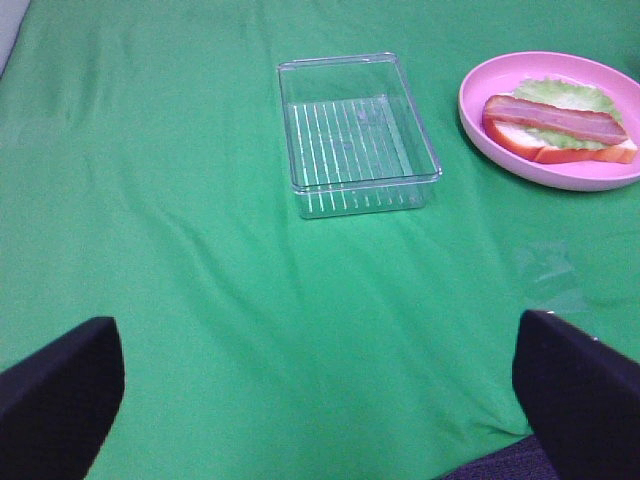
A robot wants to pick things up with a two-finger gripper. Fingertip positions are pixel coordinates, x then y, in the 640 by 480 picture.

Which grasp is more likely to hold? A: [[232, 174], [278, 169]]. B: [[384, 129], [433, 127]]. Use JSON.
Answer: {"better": "B", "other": "misses"}

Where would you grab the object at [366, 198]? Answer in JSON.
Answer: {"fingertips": [[389, 130], [428, 125]]}

